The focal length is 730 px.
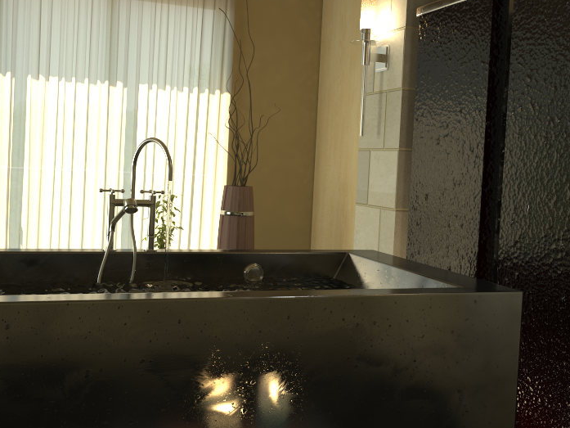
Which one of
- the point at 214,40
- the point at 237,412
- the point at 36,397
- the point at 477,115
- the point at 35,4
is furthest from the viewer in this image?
the point at 214,40

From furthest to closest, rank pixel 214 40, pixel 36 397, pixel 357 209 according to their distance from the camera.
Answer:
pixel 214 40 → pixel 357 209 → pixel 36 397

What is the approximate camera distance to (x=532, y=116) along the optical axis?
278 centimetres

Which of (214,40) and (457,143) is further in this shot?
(214,40)

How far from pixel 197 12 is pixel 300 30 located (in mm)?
808

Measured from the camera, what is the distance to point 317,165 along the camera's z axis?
5.49 metres

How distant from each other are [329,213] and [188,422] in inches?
132

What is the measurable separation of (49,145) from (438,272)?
10.1ft

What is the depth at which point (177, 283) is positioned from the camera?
289cm

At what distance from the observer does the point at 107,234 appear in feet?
9.51

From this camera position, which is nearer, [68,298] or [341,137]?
[68,298]

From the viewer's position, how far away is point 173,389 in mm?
2003

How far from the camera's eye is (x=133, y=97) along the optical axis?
500 cm

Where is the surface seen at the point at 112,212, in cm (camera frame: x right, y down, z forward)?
(-69, -1, 289)

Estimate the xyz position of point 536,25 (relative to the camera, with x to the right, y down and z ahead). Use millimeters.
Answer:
(962, -721, 2764)

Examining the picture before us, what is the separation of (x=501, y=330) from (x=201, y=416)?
102cm

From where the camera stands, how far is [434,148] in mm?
3414

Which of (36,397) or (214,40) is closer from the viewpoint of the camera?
(36,397)

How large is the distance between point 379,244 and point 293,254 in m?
0.86

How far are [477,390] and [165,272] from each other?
47.4 inches

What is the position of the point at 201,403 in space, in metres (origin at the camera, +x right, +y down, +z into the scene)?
(-0.23, 0.53, 2.03)

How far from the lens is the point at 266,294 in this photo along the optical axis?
83.3 inches

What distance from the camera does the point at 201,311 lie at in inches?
79.2
